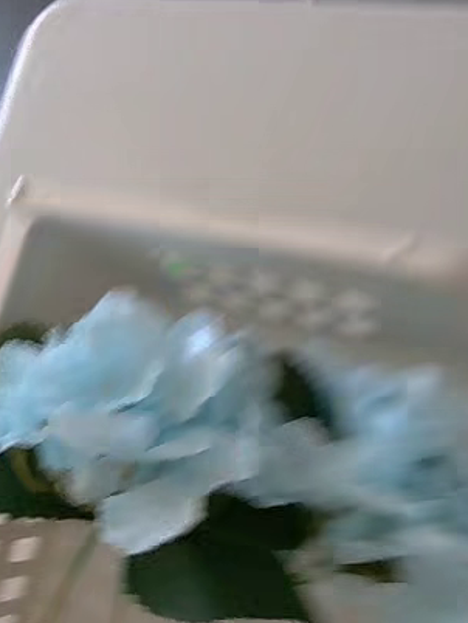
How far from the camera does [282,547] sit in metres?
0.249

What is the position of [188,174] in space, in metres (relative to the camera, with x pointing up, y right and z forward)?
(0.100, -0.033, 0.452)

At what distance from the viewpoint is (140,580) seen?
0.230 meters

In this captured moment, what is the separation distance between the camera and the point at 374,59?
0.436 meters

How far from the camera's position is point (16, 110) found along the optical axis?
51.0 cm

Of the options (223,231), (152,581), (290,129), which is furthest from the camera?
(290,129)

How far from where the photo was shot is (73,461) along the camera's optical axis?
0.823ft

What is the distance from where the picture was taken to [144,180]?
18.13 inches

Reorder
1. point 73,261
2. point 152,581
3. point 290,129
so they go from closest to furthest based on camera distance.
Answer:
point 152,581 < point 73,261 < point 290,129

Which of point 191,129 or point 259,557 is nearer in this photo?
point 259,557

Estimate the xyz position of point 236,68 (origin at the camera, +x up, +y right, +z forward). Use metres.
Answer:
(0.181, 0.002, 0.464)

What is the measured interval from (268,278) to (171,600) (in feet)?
0.564

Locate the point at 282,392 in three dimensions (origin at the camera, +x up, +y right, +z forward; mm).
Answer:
(-38, 23, 280)

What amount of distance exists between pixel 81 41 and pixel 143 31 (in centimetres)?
5.5

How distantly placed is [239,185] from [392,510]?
26.6 cm

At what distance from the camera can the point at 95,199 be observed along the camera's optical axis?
326 mm

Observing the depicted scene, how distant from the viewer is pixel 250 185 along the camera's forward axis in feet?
1.433

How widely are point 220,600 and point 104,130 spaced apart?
14.69 inches

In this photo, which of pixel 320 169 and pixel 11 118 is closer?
pixel 320 169

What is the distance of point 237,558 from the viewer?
0.779 ft

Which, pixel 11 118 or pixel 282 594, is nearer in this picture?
pixel 282 594

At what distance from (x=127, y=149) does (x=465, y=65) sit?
0.808ft
